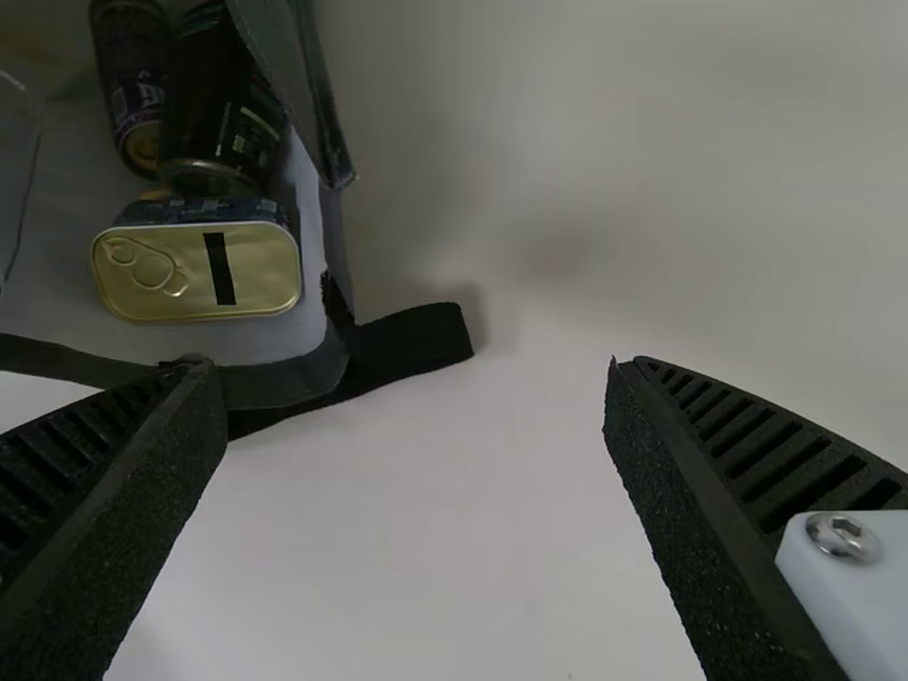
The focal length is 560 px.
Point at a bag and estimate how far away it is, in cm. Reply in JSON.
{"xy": [301, 361], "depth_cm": 30.5}
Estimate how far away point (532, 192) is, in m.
0.304
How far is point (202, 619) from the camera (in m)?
0.300
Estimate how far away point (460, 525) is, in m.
0.266
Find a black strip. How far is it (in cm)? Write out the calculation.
Location: (222, 280)
Endpoints: (213, 233), (227, 304)
Size in the image = √((227 - 213)² + (304 - 233)²) = 72 px
Physical size ≈ 3.9 cm
Distance = focal length × physical size / size in the image = 560 × 3.9 / 72 = 30.3 cm
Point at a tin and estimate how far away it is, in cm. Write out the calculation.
Location: (178, 258)
Endpoints: (93, 265), (298, 251)
Size in the image = √((298 - 93)² + (265 - 251)²) = 205 px
Physical size ≈ 10.0 cm
Distance = focal length × physical size / size in the image = 560 × 10.0 / 205 = 27.3 cm
